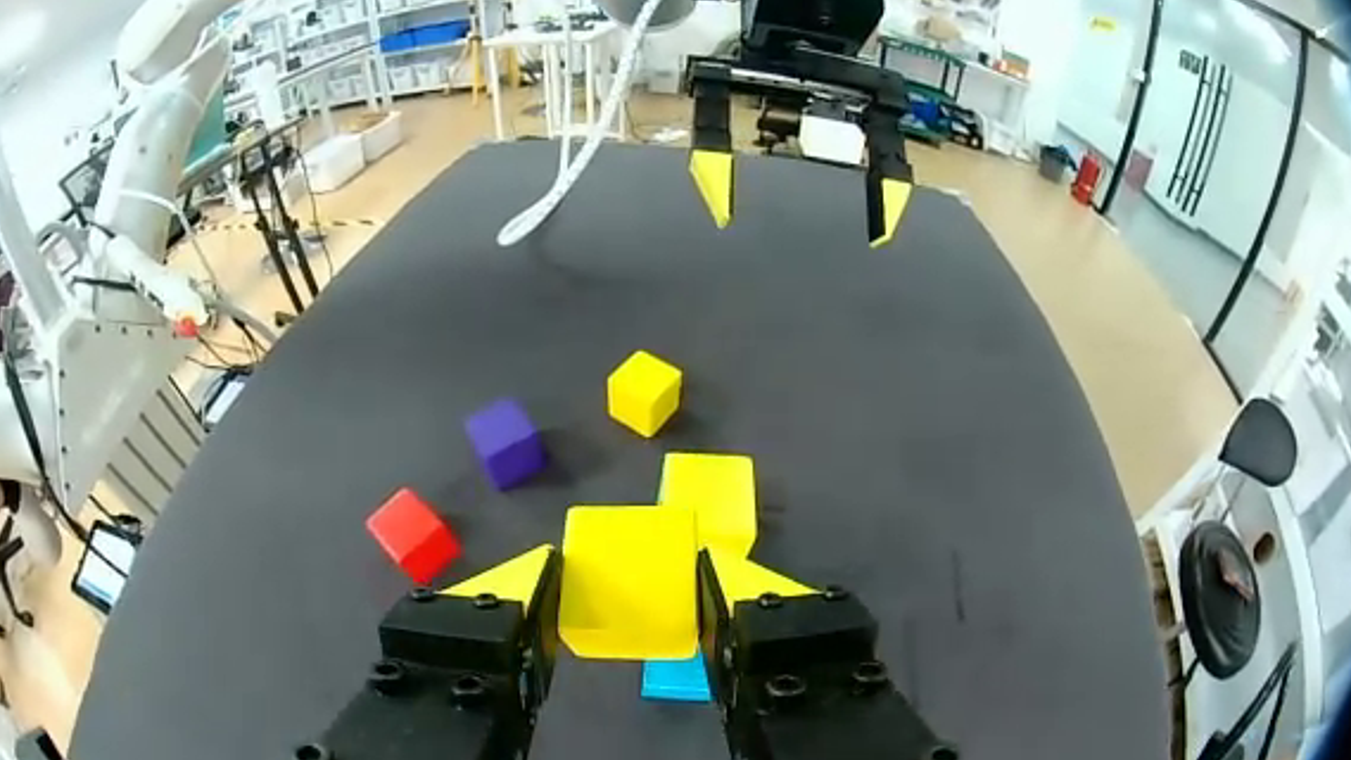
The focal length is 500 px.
How much is the width of the blue cube located at (502, 433)?
=> I'd estimate 1.2 inches.
Compare the depth of the blue cube located at (502, 433) and the red cube located at (407, 528); which is closer to the camera?
=> The red cube, by the look of it.
If you measured from the camera, would the outer yellow cube located at (708, 483) or the centred yellow cube located at (644, 385) be closer?
=> The outer yellow cube, by the look of it.
